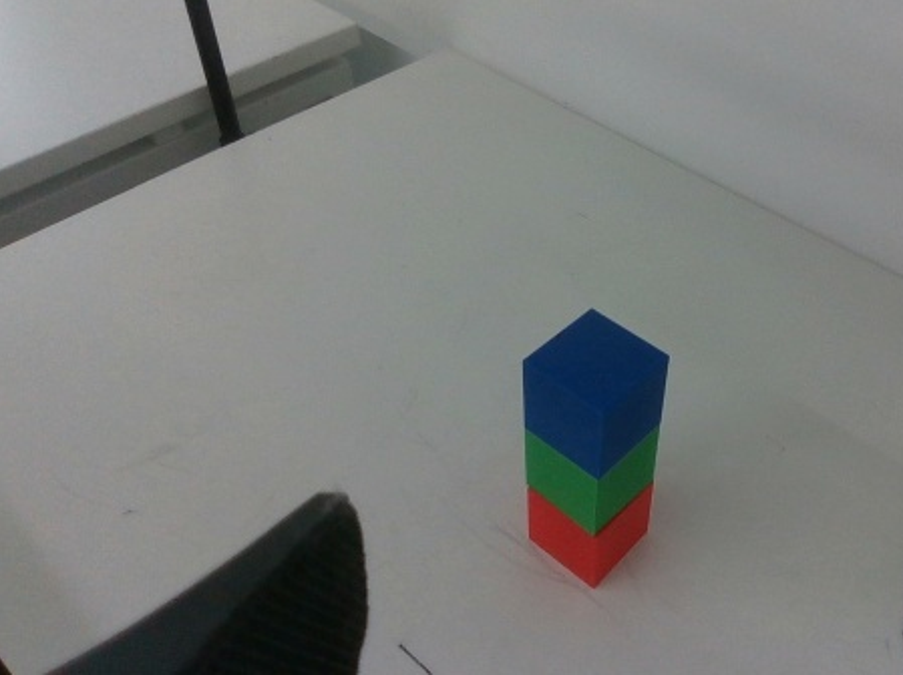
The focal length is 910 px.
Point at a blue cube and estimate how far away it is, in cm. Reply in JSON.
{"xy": [598, 370], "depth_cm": 42.6}
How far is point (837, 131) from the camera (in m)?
0.691
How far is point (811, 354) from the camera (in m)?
0.651
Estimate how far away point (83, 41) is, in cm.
91.6
